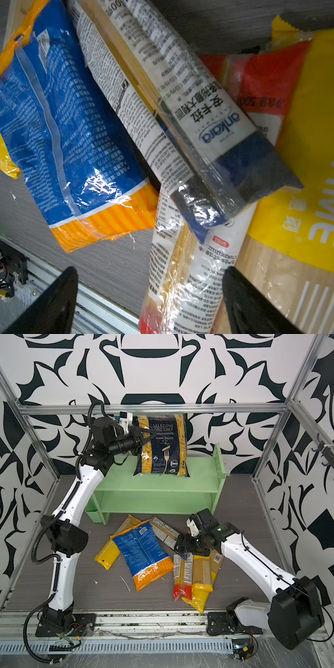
[request] Does aligning the hand with the blue-ended spaghetti pack at [200, 115] involve moving right? Write 1 for yes and 0 for no.
[reply] 1
[request] How should the TCP move vertically in its camera image, up or down, to point straight at the blue-ended spaghetti pack at [200, 115]? Use a full sentence.
[reply] To line up on the blue-ended spaghetti pack at [200, 115], the camera view shows the gripper should go up.
[request] How much left-right adjustment before the fingers are lined up with the red-ended pack at [185, 275]? Use a full sentence.
[reply] I need to move sideways to line up with the red-ended pack at [185, 275], and the move is 1.2 inches to the right.
[request] What's the vertical misalignment between the gripper heading and the red-ended pack at [185, 275], seen in the wrist cam? Use a full sentence.
[reply] On the wrist cam picture, the red-ended pack at [185, 275] is away from where the fingers aim, vertically, by 2.5 inches down.
